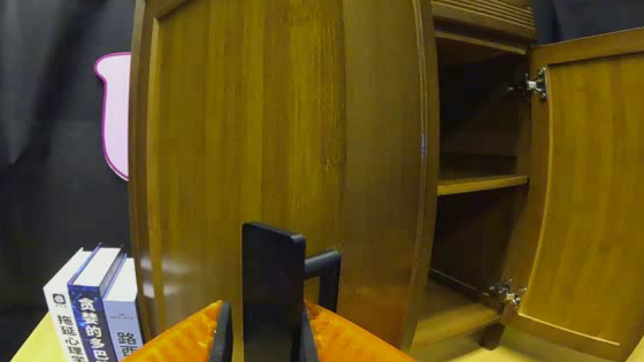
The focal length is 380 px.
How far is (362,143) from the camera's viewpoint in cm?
13.0

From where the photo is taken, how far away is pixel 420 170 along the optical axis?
4.47 inches

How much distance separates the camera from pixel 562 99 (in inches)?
16.89

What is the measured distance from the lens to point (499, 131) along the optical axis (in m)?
0.560

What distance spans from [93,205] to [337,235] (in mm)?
672

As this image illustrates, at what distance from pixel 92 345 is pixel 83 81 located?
0.554 meters

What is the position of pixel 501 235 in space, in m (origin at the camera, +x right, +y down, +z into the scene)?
(0.311, 0.112, 0.574)

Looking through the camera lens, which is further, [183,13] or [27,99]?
[27,99]

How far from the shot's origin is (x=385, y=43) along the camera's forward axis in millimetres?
117

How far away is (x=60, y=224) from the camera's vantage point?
595 millimetres

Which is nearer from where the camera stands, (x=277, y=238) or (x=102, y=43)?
(x=277, y=238)

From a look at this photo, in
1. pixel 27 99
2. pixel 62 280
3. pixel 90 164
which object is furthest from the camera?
pixel 90 164

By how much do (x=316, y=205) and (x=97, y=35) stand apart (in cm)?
69.3

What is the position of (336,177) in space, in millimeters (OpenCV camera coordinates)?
(6, -1, 144)

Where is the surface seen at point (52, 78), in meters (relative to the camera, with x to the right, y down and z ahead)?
(-0.511, -0.210, 0.536)

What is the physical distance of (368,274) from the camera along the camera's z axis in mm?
131

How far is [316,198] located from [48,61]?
0.681m

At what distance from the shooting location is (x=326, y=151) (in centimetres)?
14.7

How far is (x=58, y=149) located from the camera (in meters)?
0.575

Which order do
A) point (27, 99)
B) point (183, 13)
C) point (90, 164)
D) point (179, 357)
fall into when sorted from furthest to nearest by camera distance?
point (90, 164) > point (27, 99) > point (183, 13) > point (179, 357)

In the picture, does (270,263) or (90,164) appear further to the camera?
(90,164)

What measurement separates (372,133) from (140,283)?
1.065 ft
